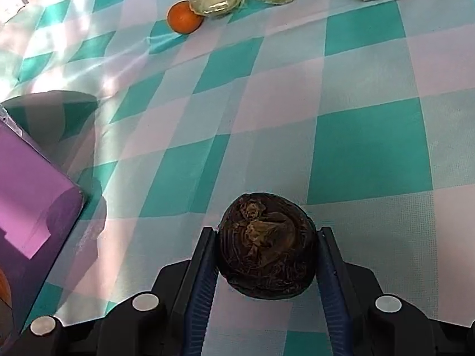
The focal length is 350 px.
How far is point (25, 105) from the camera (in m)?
0.358
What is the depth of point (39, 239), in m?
0.210
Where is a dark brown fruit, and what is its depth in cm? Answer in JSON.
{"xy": [268, 253], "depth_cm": 10.7}
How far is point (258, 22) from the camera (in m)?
0.306
